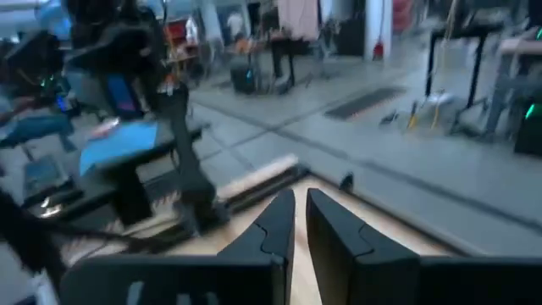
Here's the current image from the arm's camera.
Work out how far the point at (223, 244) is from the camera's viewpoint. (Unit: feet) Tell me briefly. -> Close to 2.4ft.
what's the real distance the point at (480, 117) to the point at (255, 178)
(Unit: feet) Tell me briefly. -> About 10.6ft, straight-line.
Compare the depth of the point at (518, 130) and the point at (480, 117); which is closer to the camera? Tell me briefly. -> The point at (518, 130) is in front.
